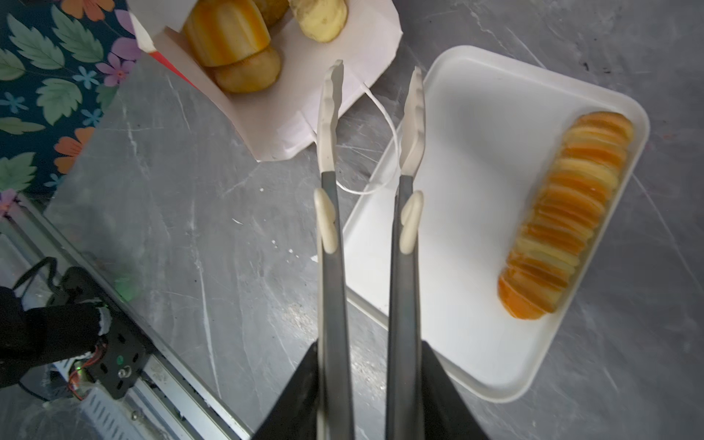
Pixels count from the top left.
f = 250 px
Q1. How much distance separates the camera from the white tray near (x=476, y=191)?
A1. Around 27 cm.

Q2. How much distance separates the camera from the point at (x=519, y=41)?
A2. Around 29 cm.

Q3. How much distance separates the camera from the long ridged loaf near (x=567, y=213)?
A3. Around 22 cm.

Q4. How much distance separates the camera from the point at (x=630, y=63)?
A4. Around 26 cm.

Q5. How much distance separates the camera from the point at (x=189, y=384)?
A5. Around 31 cm.

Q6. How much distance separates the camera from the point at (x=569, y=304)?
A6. Around 23 cm.

